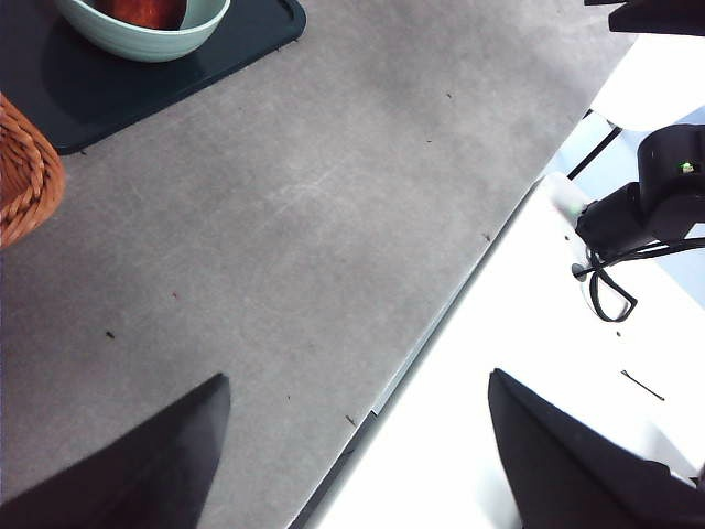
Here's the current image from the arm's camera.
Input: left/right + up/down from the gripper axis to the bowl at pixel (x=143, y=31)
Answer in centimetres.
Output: You'd move 13.6 cm left and 9.8 cm up.
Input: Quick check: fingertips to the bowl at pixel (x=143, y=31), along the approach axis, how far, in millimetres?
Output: Close to 238 mm.
